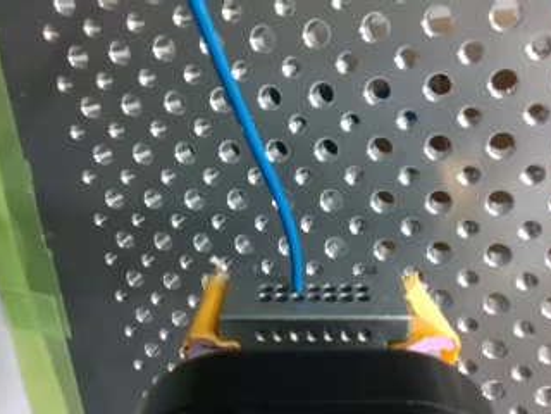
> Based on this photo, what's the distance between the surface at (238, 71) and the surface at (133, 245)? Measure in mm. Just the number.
97
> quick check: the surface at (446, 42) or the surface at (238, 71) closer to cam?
surface at (446, 42)
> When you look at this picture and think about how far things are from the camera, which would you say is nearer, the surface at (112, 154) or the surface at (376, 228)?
surface at (376, 228)
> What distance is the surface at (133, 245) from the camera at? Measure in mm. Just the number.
242
